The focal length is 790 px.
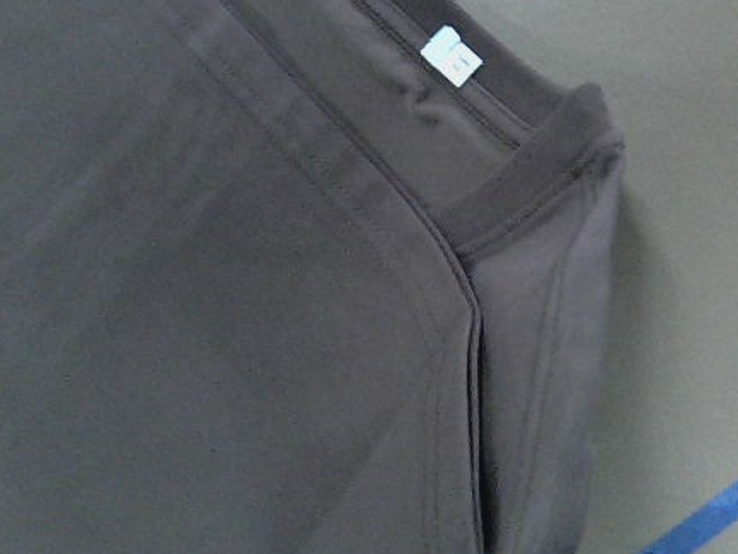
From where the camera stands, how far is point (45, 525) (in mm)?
315

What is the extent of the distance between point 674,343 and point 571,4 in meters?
0.118

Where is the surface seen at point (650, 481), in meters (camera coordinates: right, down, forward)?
(0.093, 0.068, 0.260)

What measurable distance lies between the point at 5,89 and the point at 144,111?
57 millimetres

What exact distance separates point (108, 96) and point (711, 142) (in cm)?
21.5

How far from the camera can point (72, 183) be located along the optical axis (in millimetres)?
305

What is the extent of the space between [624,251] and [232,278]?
5.51 inches

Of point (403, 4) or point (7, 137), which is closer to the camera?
point (403, 4)

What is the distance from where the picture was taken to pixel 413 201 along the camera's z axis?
268mm

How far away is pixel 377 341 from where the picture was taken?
0.278 metres

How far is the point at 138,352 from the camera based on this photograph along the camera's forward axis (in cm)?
30.4

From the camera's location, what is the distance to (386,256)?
27.6cm

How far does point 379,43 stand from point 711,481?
0.606 feet

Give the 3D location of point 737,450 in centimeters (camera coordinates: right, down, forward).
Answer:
(12.0, 5.7, 25.3)

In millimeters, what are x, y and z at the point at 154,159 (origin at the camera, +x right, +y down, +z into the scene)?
(-79, -44, 295)

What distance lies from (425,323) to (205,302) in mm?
85

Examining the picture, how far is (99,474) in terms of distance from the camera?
1.013 feet

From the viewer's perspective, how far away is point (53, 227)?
30.8 cm

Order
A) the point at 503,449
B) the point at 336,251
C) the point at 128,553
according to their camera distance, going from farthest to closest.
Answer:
1. the point at 128,553
2. the point at 336,251
3. the point at 503,449

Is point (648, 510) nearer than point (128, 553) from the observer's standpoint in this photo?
Yes

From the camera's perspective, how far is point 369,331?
28.0cm

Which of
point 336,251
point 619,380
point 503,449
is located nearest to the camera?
point 503,449

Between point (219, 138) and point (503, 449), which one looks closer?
point (503, 449)
